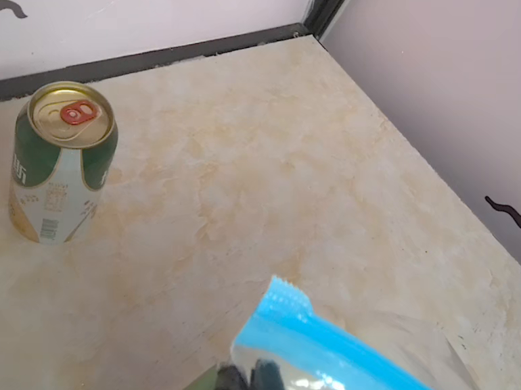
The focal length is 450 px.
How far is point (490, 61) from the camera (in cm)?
61.9
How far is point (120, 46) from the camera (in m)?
0.54
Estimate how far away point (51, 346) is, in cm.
31.4
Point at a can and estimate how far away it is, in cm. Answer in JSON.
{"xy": [67, 129], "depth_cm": 29.0}
